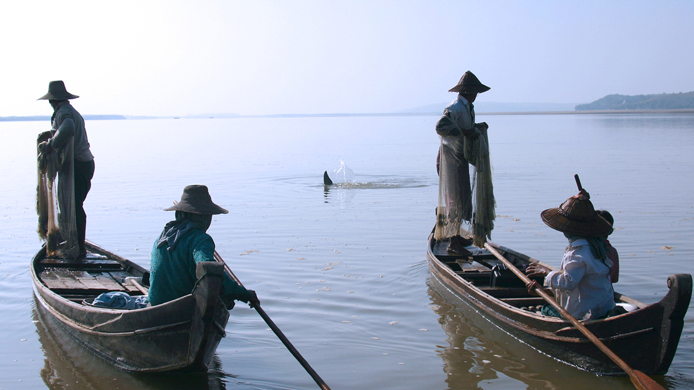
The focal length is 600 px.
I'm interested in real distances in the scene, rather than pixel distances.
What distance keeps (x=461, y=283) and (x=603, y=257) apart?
2330 millimetres

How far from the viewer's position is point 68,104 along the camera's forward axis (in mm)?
8386

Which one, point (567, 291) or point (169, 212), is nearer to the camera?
point (567, 291)

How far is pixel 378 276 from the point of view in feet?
28.4

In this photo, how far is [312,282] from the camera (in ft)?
27.5

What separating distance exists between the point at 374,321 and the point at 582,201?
9.42ft

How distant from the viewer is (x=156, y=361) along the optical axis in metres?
5.03

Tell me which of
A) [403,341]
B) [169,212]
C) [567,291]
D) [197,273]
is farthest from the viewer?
[169,212]

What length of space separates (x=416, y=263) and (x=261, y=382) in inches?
174

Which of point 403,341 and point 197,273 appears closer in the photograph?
point 197,273

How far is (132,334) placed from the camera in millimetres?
5018

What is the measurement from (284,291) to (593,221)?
431 centimetres

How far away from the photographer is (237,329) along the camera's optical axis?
6.69 meters

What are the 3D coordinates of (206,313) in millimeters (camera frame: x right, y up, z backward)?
(-1069, -903, -4551)

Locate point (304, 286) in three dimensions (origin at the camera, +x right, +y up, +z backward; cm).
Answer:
(-59, -126, -820)

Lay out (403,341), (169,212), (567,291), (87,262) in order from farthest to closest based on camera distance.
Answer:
(169,212)
(87,262)
(403,341)
(567,291)

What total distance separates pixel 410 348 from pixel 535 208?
8.33 m

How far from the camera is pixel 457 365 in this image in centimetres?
579

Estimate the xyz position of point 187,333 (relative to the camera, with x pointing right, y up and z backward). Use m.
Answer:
(-1.27, -1.10, -4.74)

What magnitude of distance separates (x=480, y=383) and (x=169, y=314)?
2813mm

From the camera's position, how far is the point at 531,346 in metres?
5.98

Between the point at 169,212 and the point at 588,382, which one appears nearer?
the point at 588,382

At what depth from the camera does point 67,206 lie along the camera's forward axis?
8413mm
